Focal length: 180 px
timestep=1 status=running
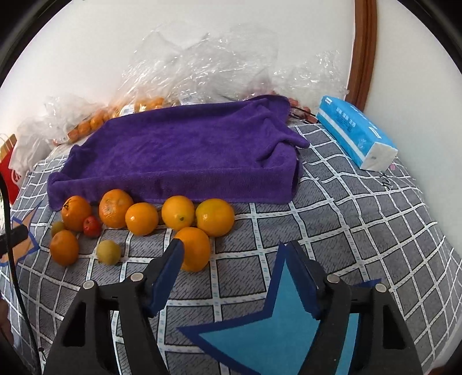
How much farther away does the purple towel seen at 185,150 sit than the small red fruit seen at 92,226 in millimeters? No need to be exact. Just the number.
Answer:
104
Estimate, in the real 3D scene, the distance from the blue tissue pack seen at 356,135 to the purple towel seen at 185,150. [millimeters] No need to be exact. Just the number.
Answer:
261
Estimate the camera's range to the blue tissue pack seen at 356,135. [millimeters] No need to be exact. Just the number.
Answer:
212
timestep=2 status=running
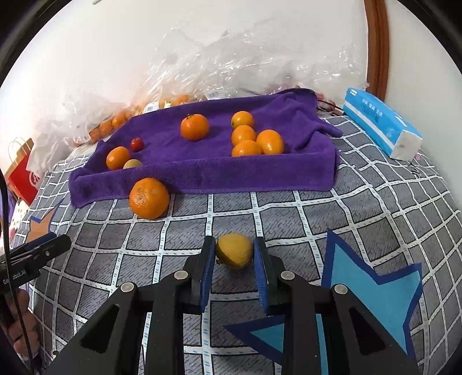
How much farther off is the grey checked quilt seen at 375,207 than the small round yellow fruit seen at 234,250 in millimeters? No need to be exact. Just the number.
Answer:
24
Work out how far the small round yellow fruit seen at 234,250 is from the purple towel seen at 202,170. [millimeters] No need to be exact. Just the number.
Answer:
86
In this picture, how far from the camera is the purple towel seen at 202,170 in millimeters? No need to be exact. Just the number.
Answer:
164
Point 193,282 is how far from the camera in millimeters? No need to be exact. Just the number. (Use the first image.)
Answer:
127
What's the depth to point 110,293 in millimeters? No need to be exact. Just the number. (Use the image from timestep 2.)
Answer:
106
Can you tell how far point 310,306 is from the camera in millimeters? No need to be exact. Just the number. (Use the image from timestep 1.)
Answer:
66
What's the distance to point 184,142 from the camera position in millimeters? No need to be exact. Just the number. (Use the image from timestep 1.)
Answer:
262
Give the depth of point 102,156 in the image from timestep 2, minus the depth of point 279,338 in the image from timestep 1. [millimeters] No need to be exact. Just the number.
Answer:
133
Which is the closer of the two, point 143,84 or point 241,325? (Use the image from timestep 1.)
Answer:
point 241,325
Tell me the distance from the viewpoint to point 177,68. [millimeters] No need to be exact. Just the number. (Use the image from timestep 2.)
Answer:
329
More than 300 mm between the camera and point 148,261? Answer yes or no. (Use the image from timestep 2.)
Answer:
no
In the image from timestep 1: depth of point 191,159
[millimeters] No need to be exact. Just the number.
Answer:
230
